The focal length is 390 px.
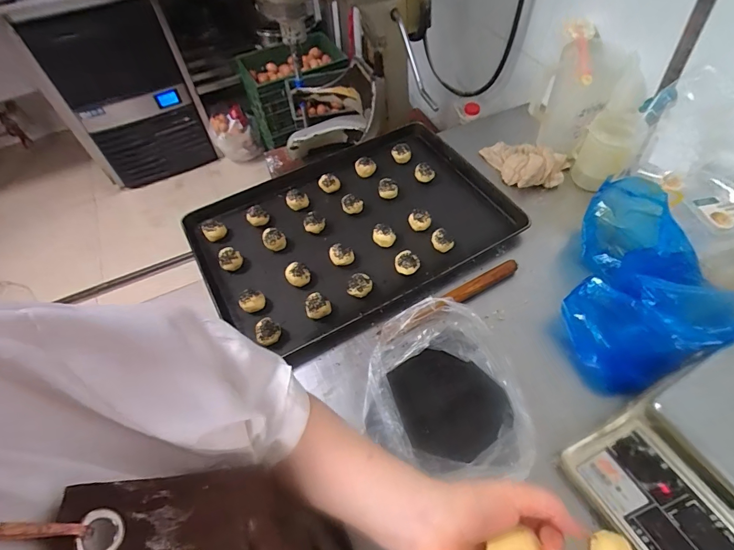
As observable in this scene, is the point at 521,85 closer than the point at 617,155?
No

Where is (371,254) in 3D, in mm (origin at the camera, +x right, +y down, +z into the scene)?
(8, -41, 781)

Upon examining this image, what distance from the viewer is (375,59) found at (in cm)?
110.0

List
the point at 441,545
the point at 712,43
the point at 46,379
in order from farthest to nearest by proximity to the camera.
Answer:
the point at 712,43, the point at 441,545, the point at 46,379

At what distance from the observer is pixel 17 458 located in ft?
0.595

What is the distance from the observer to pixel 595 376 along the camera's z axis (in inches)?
24.41

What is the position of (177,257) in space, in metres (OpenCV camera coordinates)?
(-0.829, -0.077, 1.727)

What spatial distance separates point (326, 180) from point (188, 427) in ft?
2.174

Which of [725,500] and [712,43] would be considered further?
[712,43]

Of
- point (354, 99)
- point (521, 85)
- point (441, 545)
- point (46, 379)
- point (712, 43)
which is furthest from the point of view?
point (354, 99)

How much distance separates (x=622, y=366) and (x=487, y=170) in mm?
522

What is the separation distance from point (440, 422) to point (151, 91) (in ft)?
5.722

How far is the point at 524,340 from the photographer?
2.186ft

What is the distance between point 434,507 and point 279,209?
0.675m

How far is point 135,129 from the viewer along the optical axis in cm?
168.2

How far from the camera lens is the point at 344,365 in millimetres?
641

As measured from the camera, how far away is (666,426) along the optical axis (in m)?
0.466

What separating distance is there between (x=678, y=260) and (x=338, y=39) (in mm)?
2036

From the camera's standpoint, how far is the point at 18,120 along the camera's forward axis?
5.756 ft

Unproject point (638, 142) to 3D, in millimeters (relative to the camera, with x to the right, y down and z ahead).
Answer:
(495, -243, 721)

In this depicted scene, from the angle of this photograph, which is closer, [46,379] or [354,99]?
[46,379]

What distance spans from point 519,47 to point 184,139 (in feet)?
4.857

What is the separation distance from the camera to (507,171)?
0.861 metres
